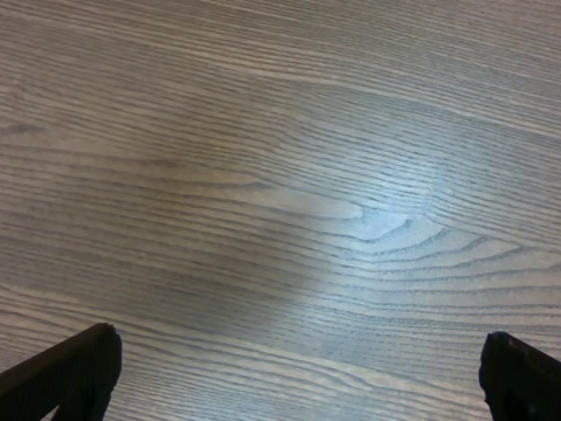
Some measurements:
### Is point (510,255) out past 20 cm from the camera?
Yes.

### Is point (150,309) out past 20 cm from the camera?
Yes.

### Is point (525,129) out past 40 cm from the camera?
No.

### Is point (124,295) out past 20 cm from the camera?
Yes.

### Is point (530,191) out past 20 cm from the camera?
Yes.

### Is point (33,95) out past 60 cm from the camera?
No.

